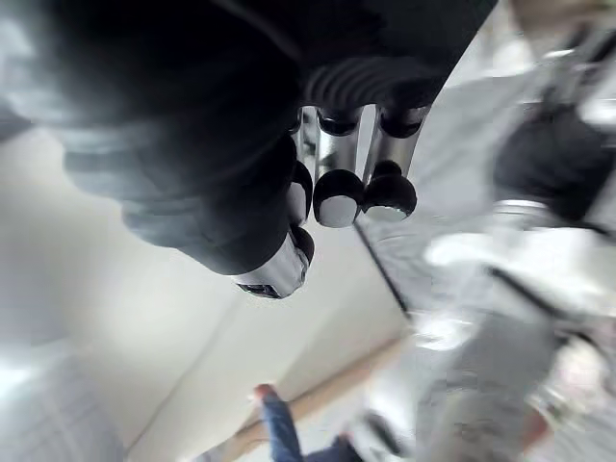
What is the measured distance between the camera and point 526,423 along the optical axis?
0.246 meters

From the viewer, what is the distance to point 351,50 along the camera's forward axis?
0.068 m

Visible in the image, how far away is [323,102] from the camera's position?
0.087 meters

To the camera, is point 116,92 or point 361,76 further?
point 361,76

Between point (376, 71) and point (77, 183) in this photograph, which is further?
point (376, 71)

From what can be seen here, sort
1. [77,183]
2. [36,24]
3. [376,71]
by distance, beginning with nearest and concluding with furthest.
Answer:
1. [36,24]
2. [77,183]
3. [376,71]

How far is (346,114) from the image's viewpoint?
0.400 feet

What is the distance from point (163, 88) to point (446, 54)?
74 millimetres

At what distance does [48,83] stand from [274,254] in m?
0.062

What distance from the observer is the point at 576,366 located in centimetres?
25.4

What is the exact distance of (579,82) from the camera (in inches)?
9.73

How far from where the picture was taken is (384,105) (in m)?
0.099

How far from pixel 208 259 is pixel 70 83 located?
0.153 ft

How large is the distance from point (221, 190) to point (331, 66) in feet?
0.137

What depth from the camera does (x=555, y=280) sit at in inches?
9.76

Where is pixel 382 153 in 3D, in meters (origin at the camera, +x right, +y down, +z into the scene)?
(0.038, -0.041, 0.133)

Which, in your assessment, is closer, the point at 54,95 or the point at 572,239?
the point at 54,95

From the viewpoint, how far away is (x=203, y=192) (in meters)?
0.059

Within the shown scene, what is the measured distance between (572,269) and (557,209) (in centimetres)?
6.1

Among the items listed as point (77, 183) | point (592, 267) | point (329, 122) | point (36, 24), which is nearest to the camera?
point (36, 24)

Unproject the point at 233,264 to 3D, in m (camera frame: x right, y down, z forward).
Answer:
(-0.018, 0.006, 0.080)

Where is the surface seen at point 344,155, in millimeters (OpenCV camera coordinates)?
(21, -41, 137)

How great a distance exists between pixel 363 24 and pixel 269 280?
0.071m
